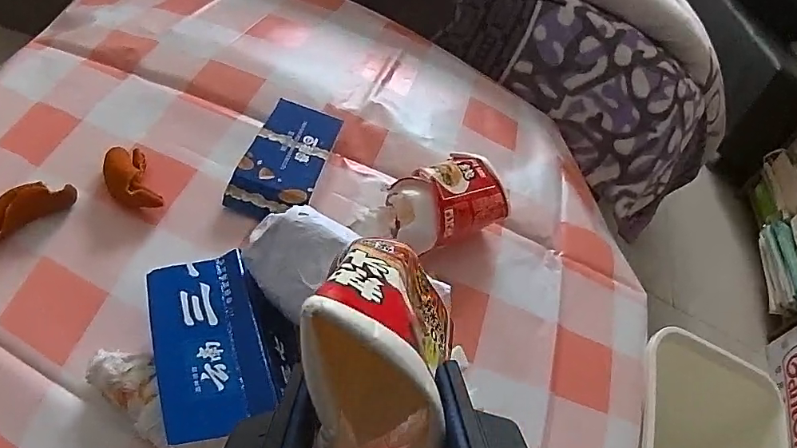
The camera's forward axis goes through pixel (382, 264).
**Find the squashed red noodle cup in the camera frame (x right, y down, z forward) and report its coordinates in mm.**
(1, 20, 90)

